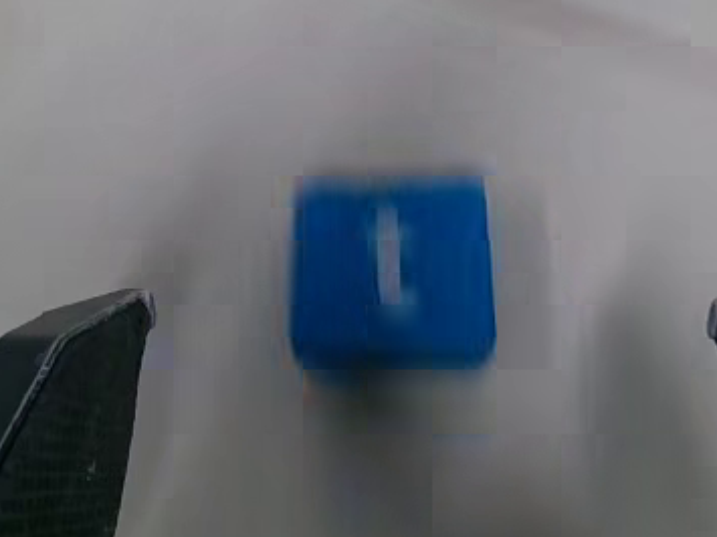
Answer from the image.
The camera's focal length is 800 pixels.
Question: What depth would a depth sensor at the camera report for the point at 384,342?
Answer: The distance from the camera to the point at 384,342 is 107 millimetres.

Question: is the point at 362,507 behind the point at 55,461 depth-wise
Answer: Yes

Question: does the point at 263,366 exceed 84 millimetres in distance from the camera
Answer: Yes

